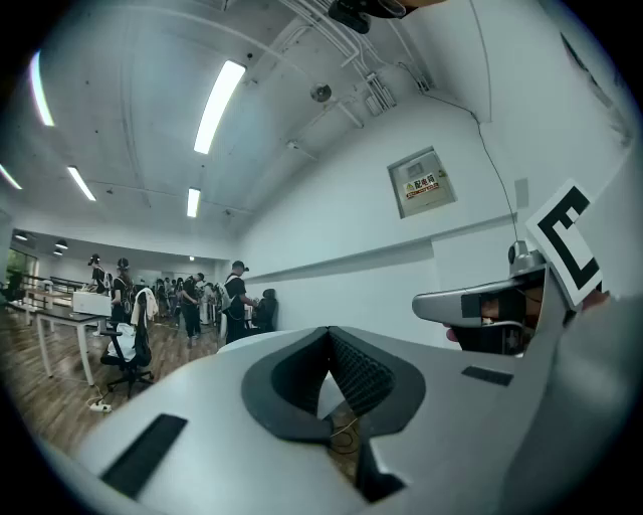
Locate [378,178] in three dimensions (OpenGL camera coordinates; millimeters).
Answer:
(550, 762, -1357)

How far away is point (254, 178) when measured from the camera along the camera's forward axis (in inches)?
101.31

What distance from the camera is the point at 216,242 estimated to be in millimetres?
4007

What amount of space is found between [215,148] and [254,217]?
1.85 m

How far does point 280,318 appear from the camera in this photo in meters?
2.47

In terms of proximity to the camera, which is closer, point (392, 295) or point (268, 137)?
point (392, 295)

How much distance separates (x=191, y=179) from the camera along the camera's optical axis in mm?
2322

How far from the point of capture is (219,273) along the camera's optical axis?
4.87m

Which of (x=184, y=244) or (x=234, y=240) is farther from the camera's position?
(x=234, y=240)

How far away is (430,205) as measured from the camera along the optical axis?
1.04m

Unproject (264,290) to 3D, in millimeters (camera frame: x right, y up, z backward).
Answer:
(-1207, -725, -3014)

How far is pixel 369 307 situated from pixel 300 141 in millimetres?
2270

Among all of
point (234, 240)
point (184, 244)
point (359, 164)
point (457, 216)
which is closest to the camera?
point (457, 216)

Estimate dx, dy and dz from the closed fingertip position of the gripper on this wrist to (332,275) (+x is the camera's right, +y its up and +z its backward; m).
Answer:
(0.106, -0.181, -1.691)

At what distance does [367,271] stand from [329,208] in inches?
33.88

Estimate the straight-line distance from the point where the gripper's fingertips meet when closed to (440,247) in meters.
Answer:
1.26

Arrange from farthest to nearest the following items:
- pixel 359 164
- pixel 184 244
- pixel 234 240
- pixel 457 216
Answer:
pixel 234 240, pixel 184 244, pixel 359 164, pixel 457 216

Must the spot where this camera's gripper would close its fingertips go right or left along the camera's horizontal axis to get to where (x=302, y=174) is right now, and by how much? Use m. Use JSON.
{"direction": "left", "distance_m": 0.324}

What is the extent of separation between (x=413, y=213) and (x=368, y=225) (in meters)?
0.42

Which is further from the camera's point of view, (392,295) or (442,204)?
(392,295)

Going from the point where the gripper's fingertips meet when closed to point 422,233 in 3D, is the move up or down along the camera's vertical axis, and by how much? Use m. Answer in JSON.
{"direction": "up", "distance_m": 0.222}

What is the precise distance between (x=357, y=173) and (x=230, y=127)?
188.5 cm

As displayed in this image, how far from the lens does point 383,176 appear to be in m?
1.32

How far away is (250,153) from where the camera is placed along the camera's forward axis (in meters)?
2.07

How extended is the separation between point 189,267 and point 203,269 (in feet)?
1.54

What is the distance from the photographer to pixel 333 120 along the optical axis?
59.92 inches

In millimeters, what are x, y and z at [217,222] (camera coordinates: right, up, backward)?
(-3161, 988, -3989)
